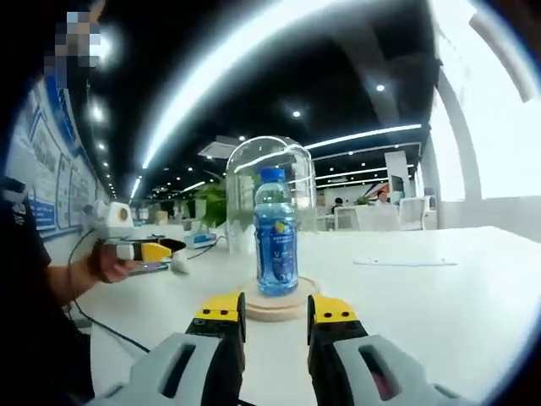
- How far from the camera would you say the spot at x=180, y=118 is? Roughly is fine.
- 2.7 meters.
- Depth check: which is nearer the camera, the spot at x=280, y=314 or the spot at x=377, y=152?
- The spot at x=280, y=314.
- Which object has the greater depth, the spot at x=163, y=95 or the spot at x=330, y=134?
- The spot at x=330, y=134.
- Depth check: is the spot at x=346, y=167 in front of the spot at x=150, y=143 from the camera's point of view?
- No.
